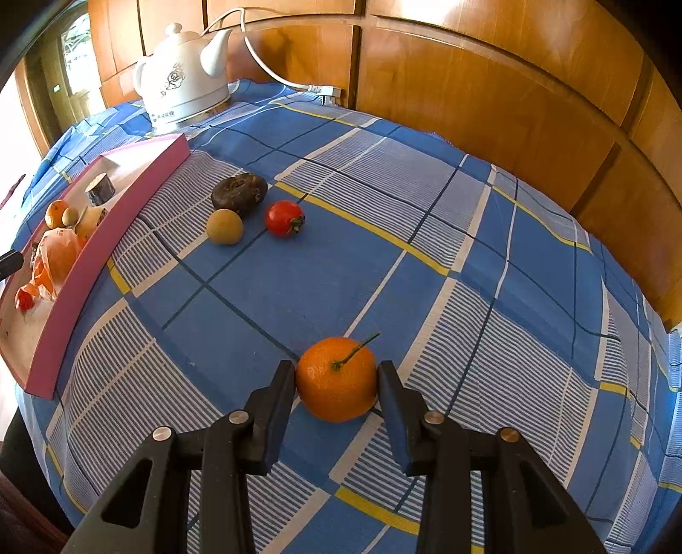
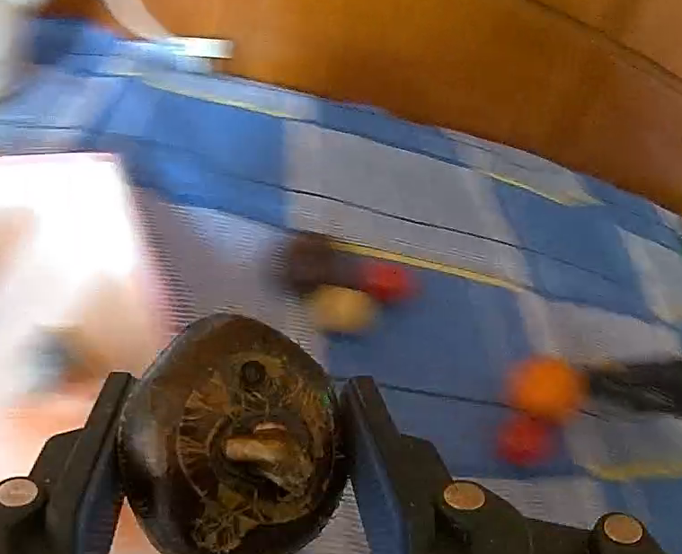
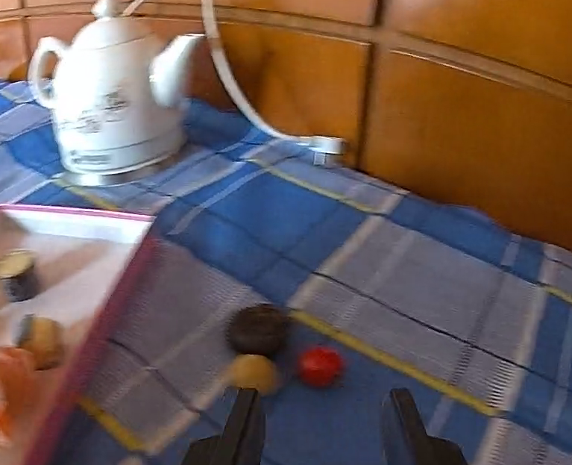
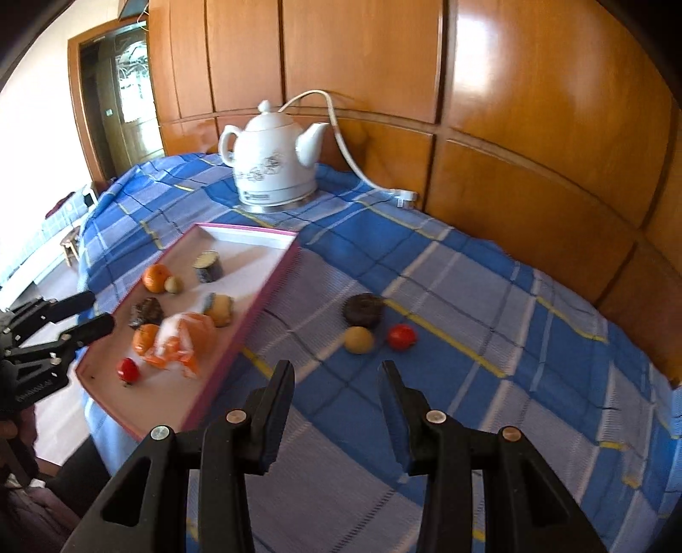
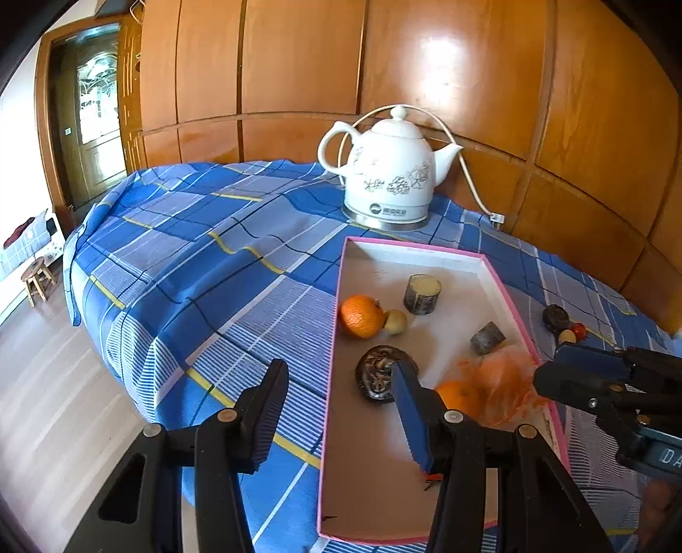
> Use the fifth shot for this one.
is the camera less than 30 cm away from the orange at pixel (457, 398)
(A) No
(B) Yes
(B)
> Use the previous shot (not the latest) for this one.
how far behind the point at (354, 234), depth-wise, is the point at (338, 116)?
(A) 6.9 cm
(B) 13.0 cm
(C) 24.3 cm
(A)
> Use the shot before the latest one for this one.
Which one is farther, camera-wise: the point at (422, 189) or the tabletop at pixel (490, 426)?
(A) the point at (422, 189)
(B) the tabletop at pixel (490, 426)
(A)
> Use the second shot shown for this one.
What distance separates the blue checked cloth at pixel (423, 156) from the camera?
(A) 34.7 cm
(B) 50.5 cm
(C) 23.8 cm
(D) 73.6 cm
(B)
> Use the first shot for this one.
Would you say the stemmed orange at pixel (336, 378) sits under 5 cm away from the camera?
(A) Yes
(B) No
(B)
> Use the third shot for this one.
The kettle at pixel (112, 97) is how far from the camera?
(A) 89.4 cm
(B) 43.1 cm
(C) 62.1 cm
(B)
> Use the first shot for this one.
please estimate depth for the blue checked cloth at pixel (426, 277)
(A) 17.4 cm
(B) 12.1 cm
(A)
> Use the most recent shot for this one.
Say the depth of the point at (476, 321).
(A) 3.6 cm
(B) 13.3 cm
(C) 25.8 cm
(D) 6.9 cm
(C)
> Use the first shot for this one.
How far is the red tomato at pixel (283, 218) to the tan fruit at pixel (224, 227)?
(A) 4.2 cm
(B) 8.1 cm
(A)
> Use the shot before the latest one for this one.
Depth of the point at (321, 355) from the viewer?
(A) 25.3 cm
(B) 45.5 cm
(A)
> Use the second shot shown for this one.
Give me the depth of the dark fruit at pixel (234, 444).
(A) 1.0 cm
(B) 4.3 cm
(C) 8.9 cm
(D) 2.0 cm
(C)
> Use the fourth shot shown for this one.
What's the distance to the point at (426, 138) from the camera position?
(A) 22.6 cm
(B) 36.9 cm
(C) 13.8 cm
(B)
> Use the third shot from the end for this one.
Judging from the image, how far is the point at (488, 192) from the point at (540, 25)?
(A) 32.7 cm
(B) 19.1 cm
(B)
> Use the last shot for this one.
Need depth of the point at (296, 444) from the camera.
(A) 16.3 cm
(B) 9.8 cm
(A)
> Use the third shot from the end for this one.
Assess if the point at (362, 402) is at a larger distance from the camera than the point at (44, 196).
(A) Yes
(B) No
(B)
